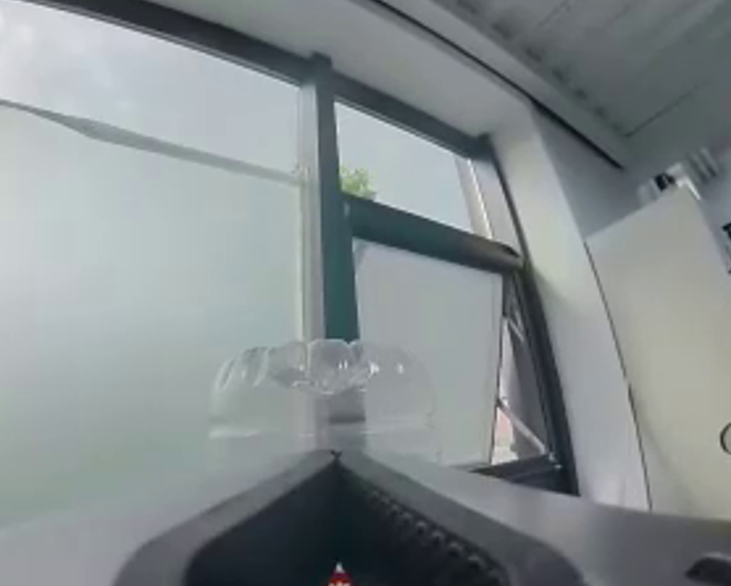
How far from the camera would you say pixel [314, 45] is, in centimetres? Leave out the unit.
130.4

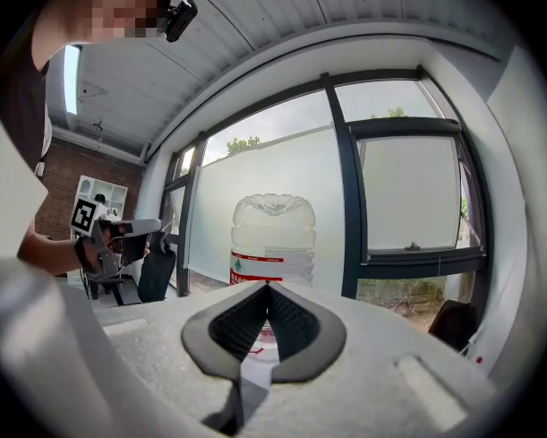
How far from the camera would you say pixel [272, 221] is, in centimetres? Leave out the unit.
29.3

